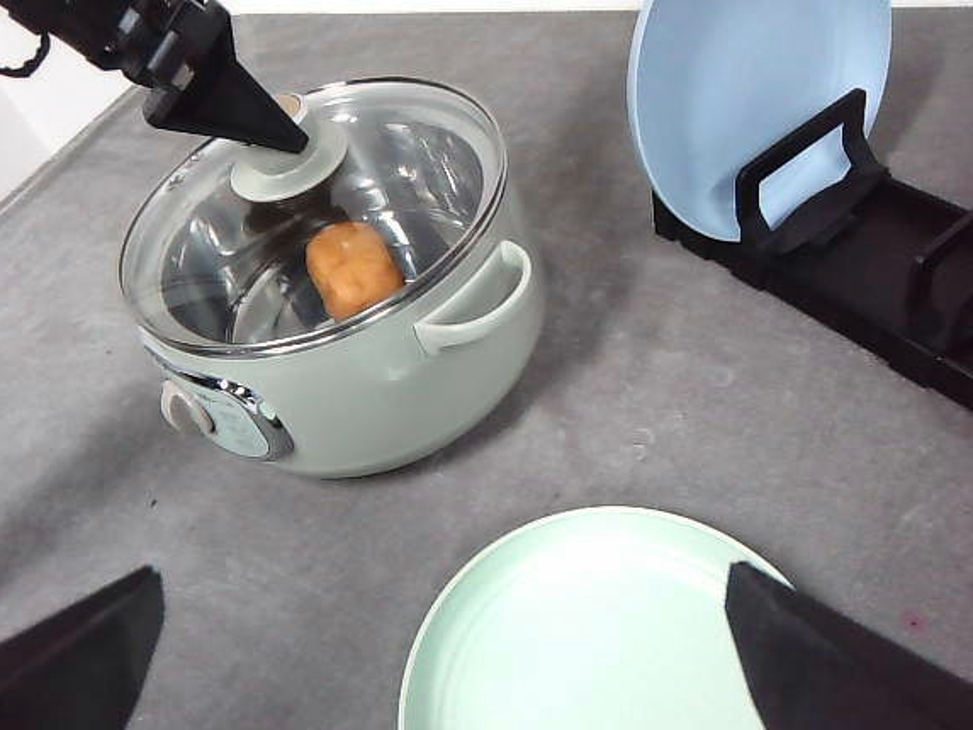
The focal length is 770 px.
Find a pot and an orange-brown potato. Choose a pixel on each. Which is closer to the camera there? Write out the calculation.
Pot: pixel (381, 381), depth ≈ 40.3 cm
Orange-brown potato: pixel (355, 269), depth ≈ 46.9 cm
Compare the depths: 40.3 < 46.9
Closer: pot
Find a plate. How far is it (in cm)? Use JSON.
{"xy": [601, 679], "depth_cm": 37.0}
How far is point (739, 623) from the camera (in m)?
0.106
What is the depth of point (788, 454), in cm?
42.3
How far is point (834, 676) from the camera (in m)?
0.085
